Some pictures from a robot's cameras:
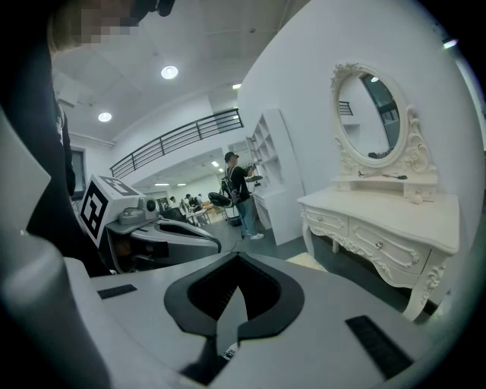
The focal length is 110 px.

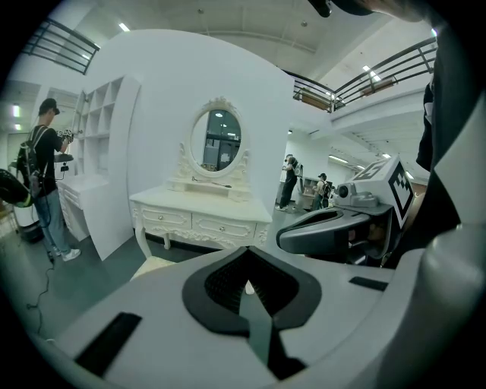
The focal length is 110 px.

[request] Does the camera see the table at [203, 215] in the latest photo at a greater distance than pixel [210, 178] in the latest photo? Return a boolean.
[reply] false
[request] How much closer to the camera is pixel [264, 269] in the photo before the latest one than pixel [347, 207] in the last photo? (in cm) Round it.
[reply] 8 cm
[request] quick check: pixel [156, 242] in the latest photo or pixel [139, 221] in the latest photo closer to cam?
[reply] pixel [139, 221] in the latest photo
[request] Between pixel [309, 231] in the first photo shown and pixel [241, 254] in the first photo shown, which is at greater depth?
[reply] pixel [309, 231] in the first photo shown
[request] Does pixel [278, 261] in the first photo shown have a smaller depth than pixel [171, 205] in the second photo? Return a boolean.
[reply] true
